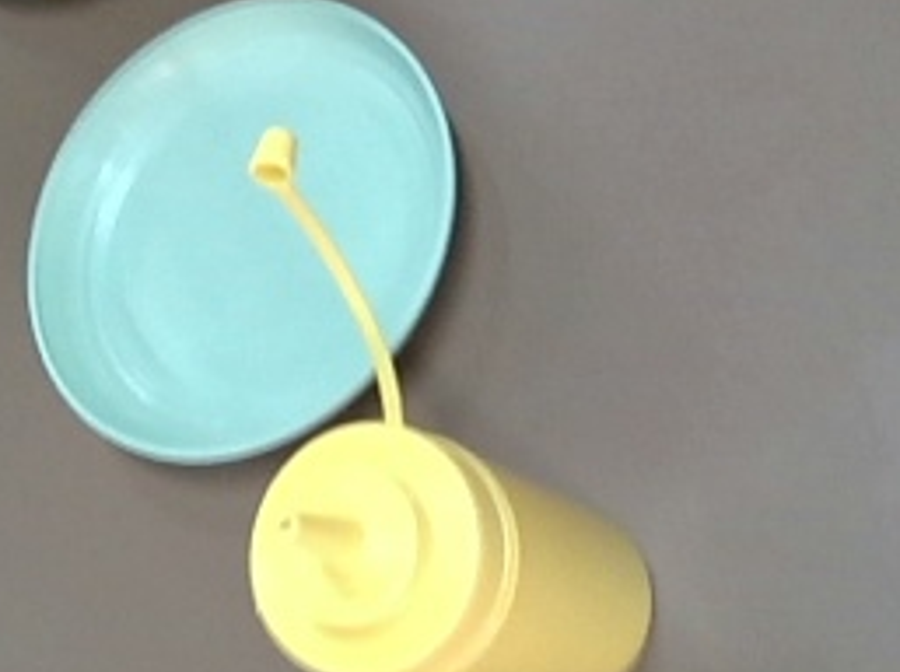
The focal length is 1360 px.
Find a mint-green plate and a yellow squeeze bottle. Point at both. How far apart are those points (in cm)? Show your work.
Mint-green plate: at (197, 337), depth ≈ 55.5 cm
Yellow squeeze bottle: at (414, 572), depth ≈ 31.1 cm
Gap across the image ≈ 10.1 cm
Depth gap = 55.5 − 31.1 = 24.4 cm
Distance = √(gap across the image² + depth gap²) = √(10.1² + 24.4²) = 26.4 cm
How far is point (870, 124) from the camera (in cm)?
47.7
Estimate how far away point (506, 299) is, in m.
0.511
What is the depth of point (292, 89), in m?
0.574
